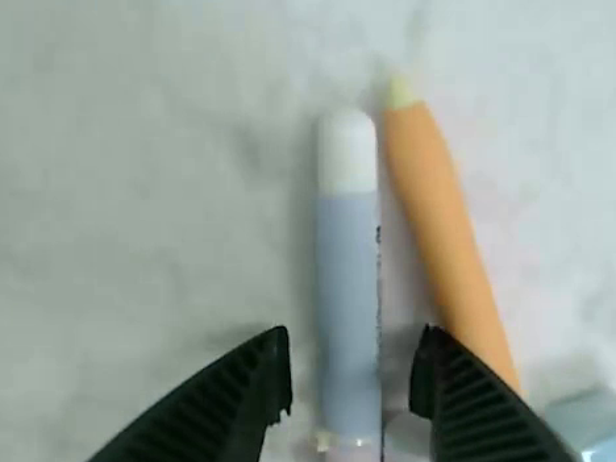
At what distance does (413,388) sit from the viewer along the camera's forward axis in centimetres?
12.0

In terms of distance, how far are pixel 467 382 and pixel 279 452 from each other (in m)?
0.05

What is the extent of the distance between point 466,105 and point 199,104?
0.05 m

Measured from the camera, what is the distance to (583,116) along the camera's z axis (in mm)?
115

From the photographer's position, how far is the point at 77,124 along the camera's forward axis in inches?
4.45

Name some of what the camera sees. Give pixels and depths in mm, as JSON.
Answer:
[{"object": "tapered orange pen", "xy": [445, 237], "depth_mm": 115}, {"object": "white cap", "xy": [346, 153], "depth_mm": 112}, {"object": "small light-blue block", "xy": [606, 454], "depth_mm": 114}]

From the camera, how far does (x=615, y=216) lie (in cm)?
11.9

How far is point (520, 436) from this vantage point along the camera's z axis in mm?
92

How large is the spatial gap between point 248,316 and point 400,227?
0.04 meters

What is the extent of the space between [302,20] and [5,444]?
0.10 meters

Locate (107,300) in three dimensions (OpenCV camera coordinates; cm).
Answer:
(-4.0, 1.4, 11.9)

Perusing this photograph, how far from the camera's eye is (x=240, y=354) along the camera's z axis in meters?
0.11

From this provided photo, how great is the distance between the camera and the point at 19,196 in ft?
0.38

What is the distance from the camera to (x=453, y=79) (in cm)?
11.6

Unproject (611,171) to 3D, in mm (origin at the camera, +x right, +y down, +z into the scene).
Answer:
(60, -12, 117)
